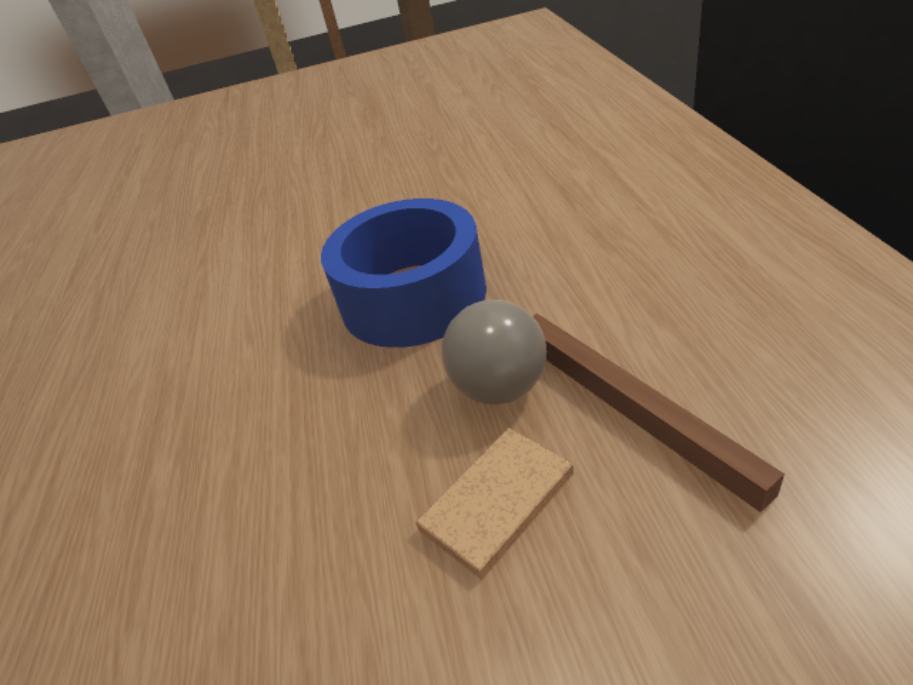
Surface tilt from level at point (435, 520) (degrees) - 0 deg
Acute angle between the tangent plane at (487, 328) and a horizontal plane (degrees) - 22 deg
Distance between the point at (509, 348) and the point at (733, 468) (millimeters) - 115 millimetres
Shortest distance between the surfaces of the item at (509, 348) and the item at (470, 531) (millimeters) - 14 millimetres
